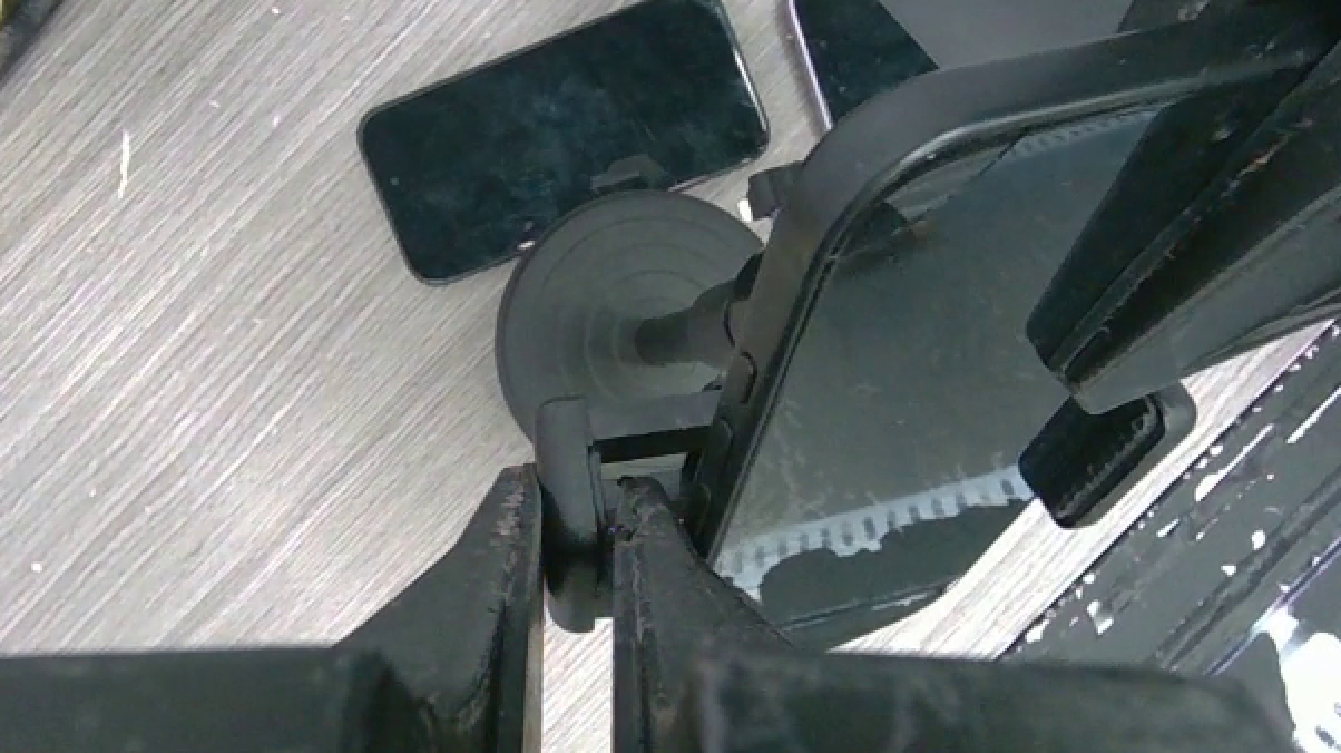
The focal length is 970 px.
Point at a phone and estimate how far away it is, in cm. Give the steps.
Pixel: (486, 150)
Endpoints: (385, 206), (743, 63)
Size in pixels = √((743 - 385)² + (206 - 63)²) = 386 px
Real size ≈ 14.6 cm
Depth = focal length · real size / size in pixels = 970 · 14.6 / 386 = 36.7 cm
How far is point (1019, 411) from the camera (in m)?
0.137
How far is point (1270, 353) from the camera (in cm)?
37.1
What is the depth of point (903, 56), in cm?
36.4
